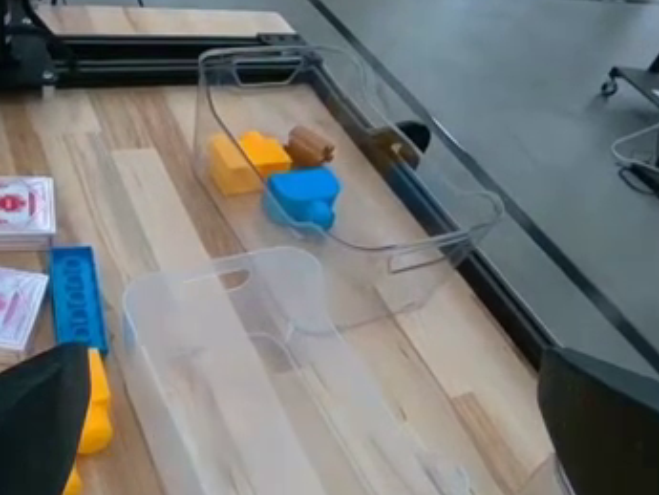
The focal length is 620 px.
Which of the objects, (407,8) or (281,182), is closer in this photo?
(281,182)

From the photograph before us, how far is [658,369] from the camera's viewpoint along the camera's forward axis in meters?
2.000

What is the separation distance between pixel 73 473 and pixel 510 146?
8.659 ft

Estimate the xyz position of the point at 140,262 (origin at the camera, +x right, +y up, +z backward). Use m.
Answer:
(-0.151, -0.012, -0.483)

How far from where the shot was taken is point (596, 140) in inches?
119.66

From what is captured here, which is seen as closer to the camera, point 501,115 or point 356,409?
point 356,409

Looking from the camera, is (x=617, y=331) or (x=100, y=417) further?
(x=617, y=331)

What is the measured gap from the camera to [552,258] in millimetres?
2249

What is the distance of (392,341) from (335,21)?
289.5cm

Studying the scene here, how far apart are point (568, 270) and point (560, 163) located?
0.713m

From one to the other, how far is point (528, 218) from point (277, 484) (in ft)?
7.051

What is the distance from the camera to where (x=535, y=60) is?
11.539 ft

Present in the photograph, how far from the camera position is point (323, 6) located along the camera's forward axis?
3.246 m

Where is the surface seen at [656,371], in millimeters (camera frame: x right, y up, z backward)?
(980, -377, -1989)

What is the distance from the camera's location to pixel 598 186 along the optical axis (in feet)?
8.977

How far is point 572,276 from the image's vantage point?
2210 millimetres

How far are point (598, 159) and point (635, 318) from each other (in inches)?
39.14

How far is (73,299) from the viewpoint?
42.0 centimetres

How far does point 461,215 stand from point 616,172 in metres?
2.510

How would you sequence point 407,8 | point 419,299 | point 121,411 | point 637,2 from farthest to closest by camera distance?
point 637,2 > point 407,8 > point 419,299 > point 121,411

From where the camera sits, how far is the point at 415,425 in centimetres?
46.0

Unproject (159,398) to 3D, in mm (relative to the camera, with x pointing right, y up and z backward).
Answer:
(-98, -87, -349)

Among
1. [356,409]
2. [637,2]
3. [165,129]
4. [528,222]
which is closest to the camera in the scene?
[356,409]
